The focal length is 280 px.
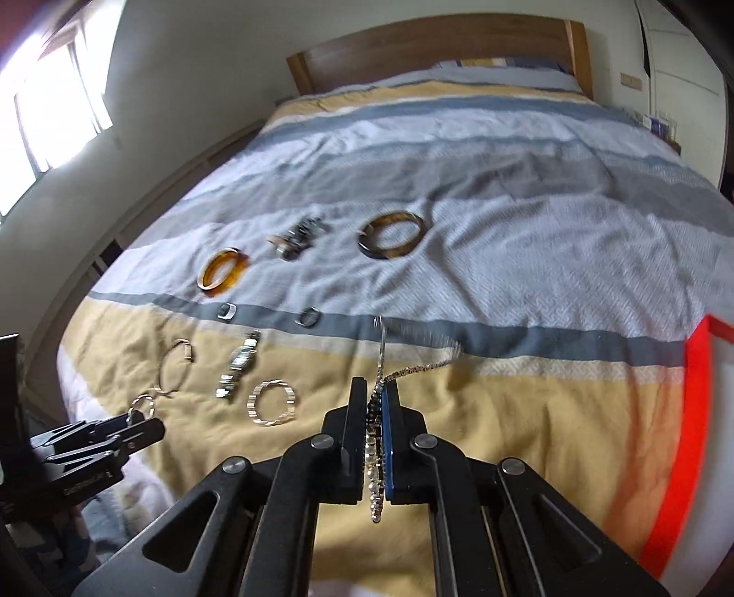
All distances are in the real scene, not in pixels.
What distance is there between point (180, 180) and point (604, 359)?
1938mm

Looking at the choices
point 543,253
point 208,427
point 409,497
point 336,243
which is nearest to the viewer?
point 409,497

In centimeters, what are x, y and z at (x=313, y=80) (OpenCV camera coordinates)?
(-40.0, -154.5, 137.5)

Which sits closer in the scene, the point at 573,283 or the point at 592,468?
the point at 592,468

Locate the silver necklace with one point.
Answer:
(377, 416)

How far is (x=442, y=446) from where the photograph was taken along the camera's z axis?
2.97 inches

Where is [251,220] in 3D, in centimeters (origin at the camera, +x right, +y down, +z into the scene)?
(-20.1, -15.3, 42.0)

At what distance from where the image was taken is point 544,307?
18.3cm

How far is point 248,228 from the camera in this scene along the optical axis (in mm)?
404

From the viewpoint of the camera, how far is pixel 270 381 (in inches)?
8.30

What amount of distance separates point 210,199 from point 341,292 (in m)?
0.65

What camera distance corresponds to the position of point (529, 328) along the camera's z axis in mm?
177

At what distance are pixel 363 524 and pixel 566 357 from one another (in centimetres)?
16.2

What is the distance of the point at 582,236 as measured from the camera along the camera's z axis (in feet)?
0.69

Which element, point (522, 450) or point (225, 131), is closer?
point (522, 450)

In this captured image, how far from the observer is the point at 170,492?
0.15m

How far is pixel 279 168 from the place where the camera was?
61.1 cm

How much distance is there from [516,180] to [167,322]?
48.5cm
